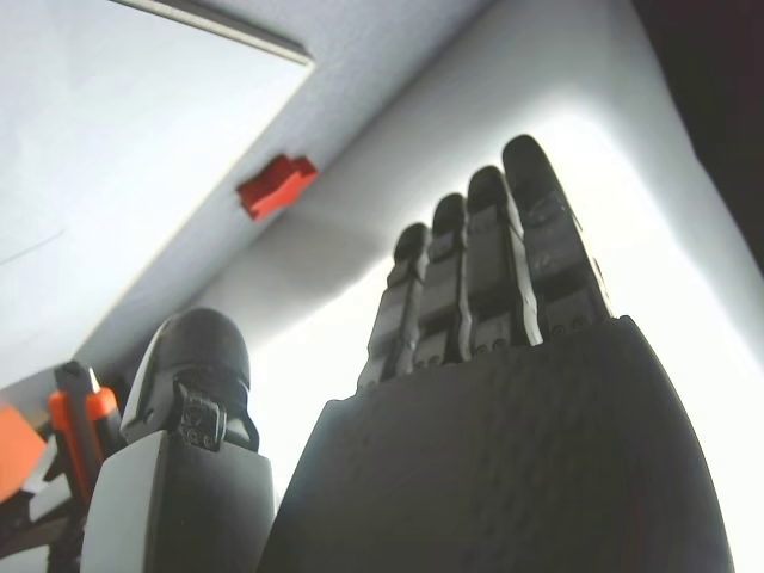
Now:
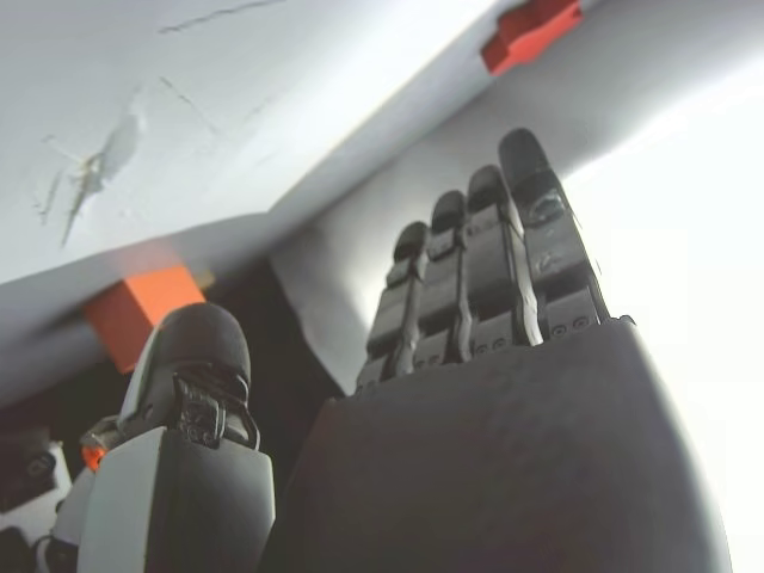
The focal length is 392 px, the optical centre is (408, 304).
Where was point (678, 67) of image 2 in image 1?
[415, 191]
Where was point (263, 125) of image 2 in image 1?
[2, 329]
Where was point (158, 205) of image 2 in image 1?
out of view
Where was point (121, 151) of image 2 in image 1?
out of view
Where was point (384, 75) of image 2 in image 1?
[124, 259]
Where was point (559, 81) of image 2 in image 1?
[335, 205]
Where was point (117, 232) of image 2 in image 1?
out of view
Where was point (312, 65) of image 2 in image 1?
[22, 289]
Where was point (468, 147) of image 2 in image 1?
[280, 258]
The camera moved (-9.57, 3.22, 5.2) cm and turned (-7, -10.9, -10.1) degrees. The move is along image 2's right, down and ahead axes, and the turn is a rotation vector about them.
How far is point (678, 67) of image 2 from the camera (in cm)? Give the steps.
Same point in image 1: (415, 191)
Lens distortion: small
Corrected for the turn = (415, 191) rotated by (7, 10.9, 10.1) degrees = (518, 143)
Parallax in x = 518 - 678 = -160 px
Pixels from centre = 518 - 408 = 110 px
Depth = (focal length × move right - pixels from centre × move ahead) / parallax = (392 × (-9.57) - 110 × 5.2) / (-160) = (-3751.44 - 572) / (-160) = -4323.44 / (-160) = 27.0 cm
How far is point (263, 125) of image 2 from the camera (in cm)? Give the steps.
Same point in image 1: (2, 329)
Lens distortion: too large to triangulate
Depth ≈ 16.9 cm
